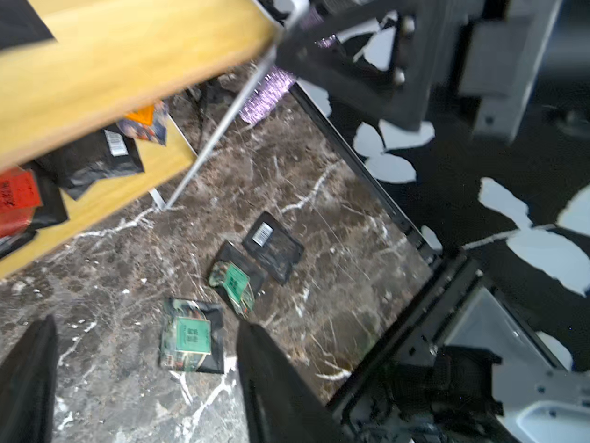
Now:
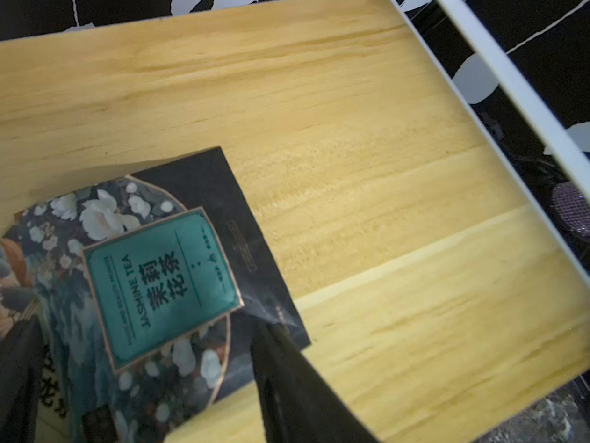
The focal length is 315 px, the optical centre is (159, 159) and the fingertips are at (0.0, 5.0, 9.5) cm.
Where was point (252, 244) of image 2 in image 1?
out of view
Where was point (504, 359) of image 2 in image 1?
[200, 43]
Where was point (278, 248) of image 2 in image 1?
out of view
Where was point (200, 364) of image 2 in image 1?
out of view
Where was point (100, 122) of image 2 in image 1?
out of view
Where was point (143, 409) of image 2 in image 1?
out of view
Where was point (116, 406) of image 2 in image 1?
out of view
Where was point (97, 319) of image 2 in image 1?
out of view
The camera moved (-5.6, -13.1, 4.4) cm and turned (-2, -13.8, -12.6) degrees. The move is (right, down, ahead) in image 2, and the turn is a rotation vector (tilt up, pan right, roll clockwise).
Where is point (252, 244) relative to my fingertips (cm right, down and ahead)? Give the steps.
Same point in image 1: out of view, so can't triangulate
Depth by eye ~ 12.4 cm
Right of the camera ~ 3.6 cm
Down from the camera ~ 3.1 cm
From the fingertips = (right, down, depth) - fingertips = (3.6, 3.1, 12.4) - (0.0, 5.0, 9.5) = (3.6, -1.9, 2.9) cm
Would the fingertips close on that exact spot? no
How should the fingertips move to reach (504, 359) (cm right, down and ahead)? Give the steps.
Same point in image 1: (200, 43)
Lens distortion: small
With the camera's turn undone = (200, 43) rotated by (2, 13.8, 12.6) degrees = (311, 43)
Shift in y = 43 - 359 = -316 px
Pixels from centre = 43 - 159 = -116 px
Depth = (focal length * move down - pixels from centre * move ahead) / shift = (315 * (-13.1) - (-116) * 4.4) / (-316) = (-4126.5 - (-510.4)) / (-316) = -3616.1 / (-316) = 11.4 cm
Right of the camera ~ 12.5 cm
Down from the camera ~ 6.7 cm
From the fingertips = (right, down, depth) - fingertips = (12.5, 6.7, 11.4) - (0.0, 5.0, 9.5) = (12.5, 1.7, 1.9) cm
Would the fingertips close on that exact spot? no
